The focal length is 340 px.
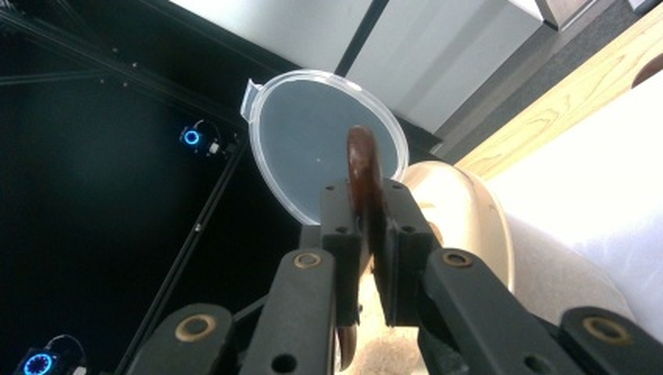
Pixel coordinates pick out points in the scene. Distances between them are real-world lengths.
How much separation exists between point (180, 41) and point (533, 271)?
166.6 cm

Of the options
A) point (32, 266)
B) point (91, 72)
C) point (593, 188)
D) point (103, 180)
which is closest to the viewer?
point (593, 188)

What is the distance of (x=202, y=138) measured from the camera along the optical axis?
1.448 metres

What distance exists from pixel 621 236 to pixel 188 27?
1641 millimetres

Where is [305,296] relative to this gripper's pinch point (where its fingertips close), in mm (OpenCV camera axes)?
(-13, 13, -51)

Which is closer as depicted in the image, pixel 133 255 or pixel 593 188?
pixel 593 188

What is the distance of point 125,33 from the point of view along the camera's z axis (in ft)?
4.837

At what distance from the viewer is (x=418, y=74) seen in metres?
1.767

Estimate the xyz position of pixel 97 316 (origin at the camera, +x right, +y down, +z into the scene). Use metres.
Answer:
(-0.699, 0.389, 1.010)

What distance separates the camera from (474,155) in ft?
1.640

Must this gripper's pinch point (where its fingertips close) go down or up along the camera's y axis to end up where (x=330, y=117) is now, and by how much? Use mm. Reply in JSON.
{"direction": "up", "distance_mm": 55}

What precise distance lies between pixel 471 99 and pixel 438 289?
1976mm

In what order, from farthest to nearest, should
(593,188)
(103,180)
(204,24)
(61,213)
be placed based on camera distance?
(204,24)
(103,180)
(61,213)
(593,188)

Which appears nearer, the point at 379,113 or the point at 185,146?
the point at 379,113

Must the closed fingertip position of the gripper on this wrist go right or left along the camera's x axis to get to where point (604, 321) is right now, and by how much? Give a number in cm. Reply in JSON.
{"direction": "right", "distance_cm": 3.7}

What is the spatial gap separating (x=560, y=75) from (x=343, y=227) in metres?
1.657

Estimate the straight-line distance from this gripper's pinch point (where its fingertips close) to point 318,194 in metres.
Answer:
0.200

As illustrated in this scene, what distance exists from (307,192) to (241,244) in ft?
3.473

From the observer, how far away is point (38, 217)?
106.2cm

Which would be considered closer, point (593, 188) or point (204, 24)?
point (593, 188)

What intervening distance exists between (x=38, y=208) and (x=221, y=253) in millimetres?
585

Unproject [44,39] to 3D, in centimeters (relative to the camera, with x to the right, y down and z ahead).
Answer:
(-110.2, -56.7, 130.0)

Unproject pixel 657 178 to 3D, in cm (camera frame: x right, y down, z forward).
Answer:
(22.8, -0.6, 23.6)

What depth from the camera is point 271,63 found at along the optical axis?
164.7 cm

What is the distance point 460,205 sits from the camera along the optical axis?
0.594 ft

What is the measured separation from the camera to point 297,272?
6.8 cm

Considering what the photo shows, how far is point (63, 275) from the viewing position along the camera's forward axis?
3.351ft
